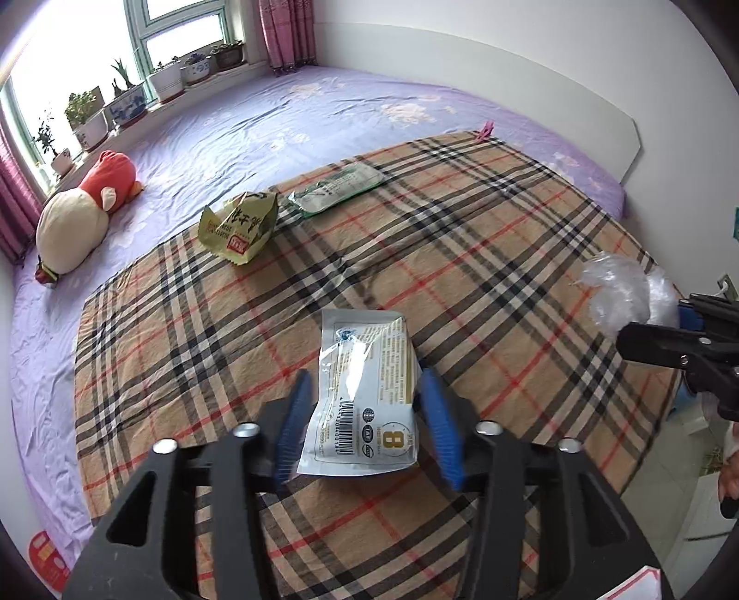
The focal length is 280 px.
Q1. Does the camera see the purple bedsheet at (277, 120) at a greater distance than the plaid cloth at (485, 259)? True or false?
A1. true

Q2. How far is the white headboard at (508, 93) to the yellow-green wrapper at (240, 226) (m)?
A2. 1.226 m

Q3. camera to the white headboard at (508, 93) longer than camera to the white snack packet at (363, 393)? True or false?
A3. true

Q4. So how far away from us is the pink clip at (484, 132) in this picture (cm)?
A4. 33.0 cm

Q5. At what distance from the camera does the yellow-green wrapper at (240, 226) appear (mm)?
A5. 179 mm

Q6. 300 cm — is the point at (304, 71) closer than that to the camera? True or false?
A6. true

